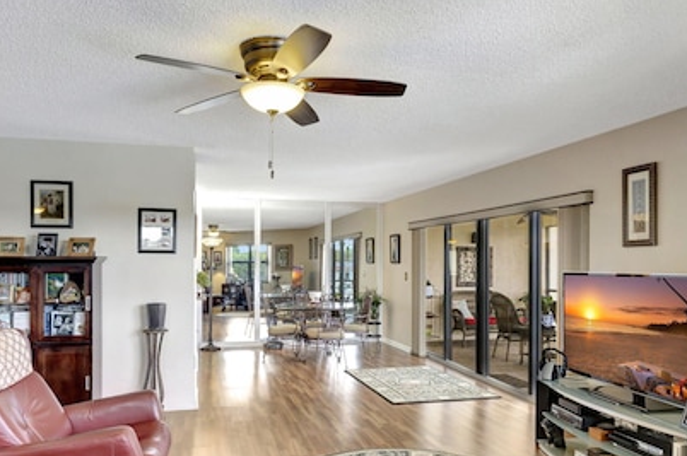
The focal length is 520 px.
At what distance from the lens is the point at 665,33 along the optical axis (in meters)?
2.36

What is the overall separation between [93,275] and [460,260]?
14.4 ft

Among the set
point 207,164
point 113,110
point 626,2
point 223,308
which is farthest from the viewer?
point 223,308

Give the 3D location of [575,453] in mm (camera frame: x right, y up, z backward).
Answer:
(1538, -1510, -3464)

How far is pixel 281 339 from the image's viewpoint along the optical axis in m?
8.55

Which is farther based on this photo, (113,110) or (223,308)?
(223,308)

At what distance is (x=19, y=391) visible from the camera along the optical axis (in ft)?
8.78

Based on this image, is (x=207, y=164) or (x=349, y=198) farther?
(x=349, y=198)

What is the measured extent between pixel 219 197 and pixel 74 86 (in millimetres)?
5198

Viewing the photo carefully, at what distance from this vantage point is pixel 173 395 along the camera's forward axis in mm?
4520

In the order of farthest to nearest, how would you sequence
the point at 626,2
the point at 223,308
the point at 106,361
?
the point at 223,308 → the point at 106,361 → the point at 626,2

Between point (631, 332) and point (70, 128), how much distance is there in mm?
4146

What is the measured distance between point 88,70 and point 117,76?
0.48 feet

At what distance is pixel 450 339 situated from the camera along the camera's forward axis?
695cm

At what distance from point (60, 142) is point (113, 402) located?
2.40 meters

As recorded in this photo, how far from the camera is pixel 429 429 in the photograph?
4191 millimetres

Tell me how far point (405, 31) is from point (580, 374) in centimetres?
270

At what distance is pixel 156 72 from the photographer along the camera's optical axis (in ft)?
8.98

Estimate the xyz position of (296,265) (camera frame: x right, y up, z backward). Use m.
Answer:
(-1.26, -1.01, -13.55)

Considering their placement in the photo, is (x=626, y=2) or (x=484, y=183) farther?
(x=484, y=183)

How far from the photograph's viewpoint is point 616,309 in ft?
11.1

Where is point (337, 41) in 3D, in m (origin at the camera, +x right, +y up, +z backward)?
(-0.03, 0.84, -2.39)

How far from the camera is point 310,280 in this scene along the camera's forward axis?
41.7 ft
